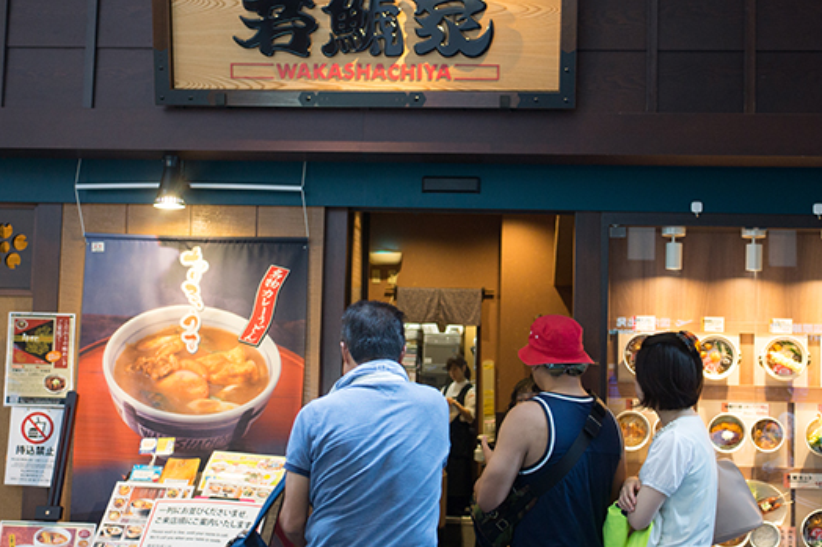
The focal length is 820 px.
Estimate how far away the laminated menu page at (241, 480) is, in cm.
378.9
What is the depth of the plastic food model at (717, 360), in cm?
412.1
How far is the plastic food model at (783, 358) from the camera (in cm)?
411.7
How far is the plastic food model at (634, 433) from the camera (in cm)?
411.3
